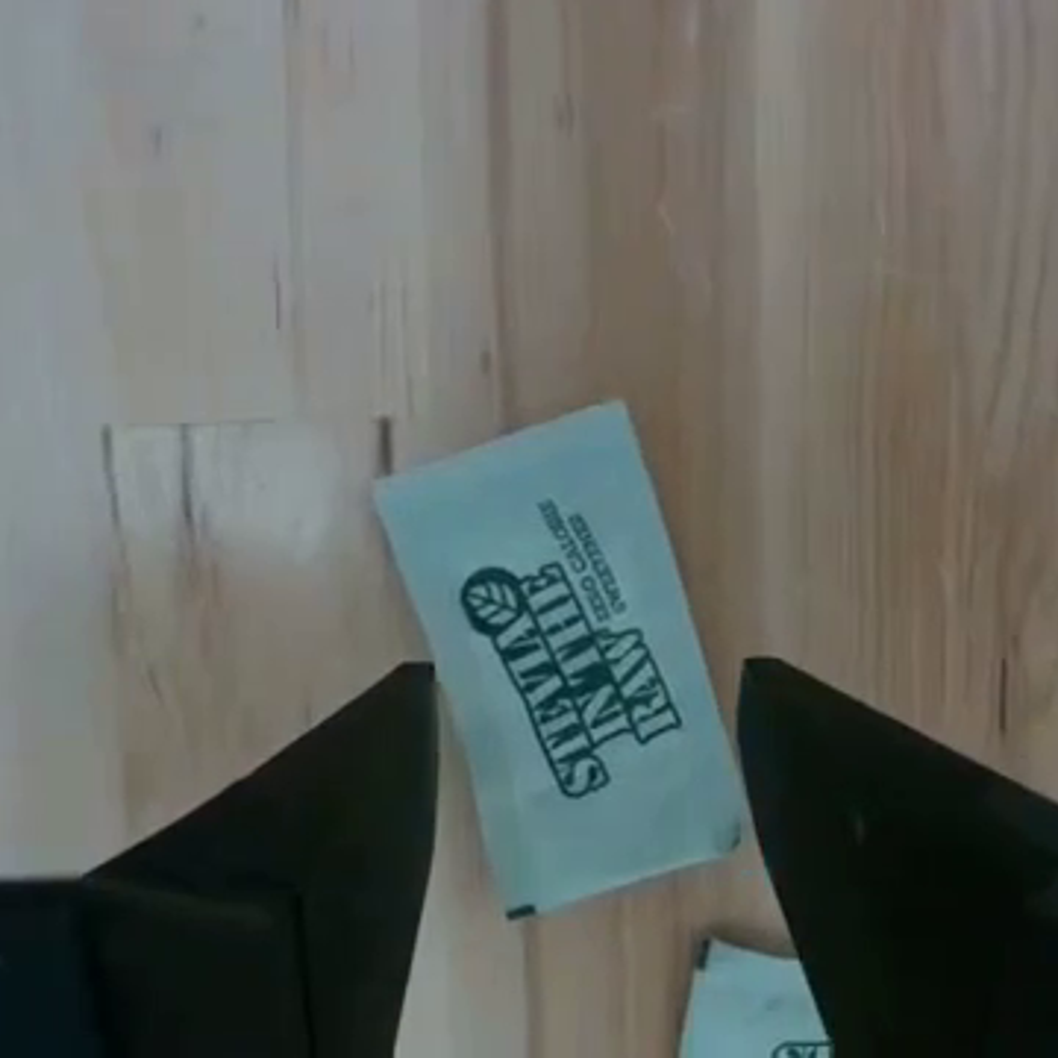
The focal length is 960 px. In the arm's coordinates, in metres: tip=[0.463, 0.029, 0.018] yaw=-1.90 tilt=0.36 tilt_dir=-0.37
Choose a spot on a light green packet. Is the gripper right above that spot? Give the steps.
Light green packet: at (527, 539)
Going straight down, the gripper lands at: (588, 683)
Error right in the image ≈ -0.007 m
Error up in the image ≈ 0.019 m
Image right, in the arm's axes = (cos(yaw), sin(yaw)) = (cos(-1.90), sin(-1.90)) = (-0.323, -0.946)
Image up, in the arm's axes = (-sin(yaw), cos(yaw)) = (0.946, -0.323)
Move = error right × image right + error up × image up = -0.007 × (-0.323, -0.946) + 0.019 × (0.946, -0.323) = (0.020, 0.000) m
Target = tip + move = (0.463, 0.029) + (0.020, 0.000) = (0.483, 0.029) m
Distance to move = √(0.020² + 0.000²) = 0.02000 m
Lined up (within 0.02 m)? 0.02000 ≥ 0.02, so no
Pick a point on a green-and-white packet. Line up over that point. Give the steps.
Green-and-white packet: at (750, 1000)
Going straight down, the gripper lands at: (588, 683)
Error right in the image ≈ 0.023 m
Error up in the image ≈ -0.045 m
Image right, in the arm's axes = (cos(yaw), sin(yaw)) = (cos(-1.90), sin(-1.90)) = (-0.323, -0.946)
Image up, in the arm's axes = (-sin(yaw), cos(yaw)) = (0.946, -0.323)
Move = error right × image right + error up × image up = 0.023 × (-0.323, -0.946) + (-0.045) × (0.946, -0.323) = (-0.050, -0.007) m
Target = tip + move = (0.463, 0.029) + (-0.050, -0.007) = (0.413, 0.022) m
Distance to move = √((-0.050)² + (-0.007)²) = 0.050 m
Already lined up (within 0.02 m)? 0.050 ≥ 0.02, so no
